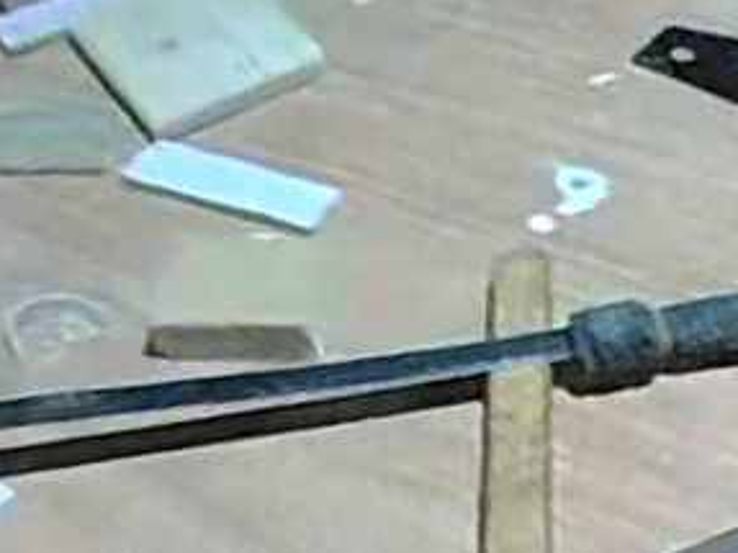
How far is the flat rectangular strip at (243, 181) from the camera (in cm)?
54.6
